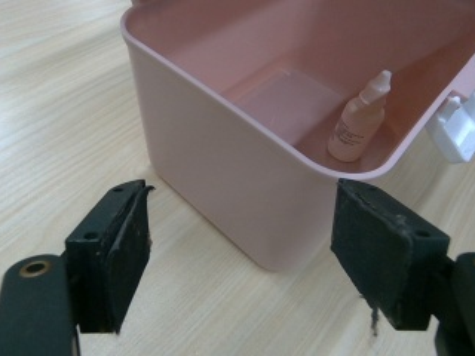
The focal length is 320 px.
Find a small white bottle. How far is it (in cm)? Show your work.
Pixel: (356, 126)
Endpoints: (337, 158), (389, 72)
Size in pixels = √((389 − 337)² + (158 − 72)²) = 100 px
True size ≈ 8.3 cm
Depth = focal length × true size / size in pixels = 320 × 8.3 / 100 = 26.6 cm
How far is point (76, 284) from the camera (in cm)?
6.9
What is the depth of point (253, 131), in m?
0.139
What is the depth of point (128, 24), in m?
0.183
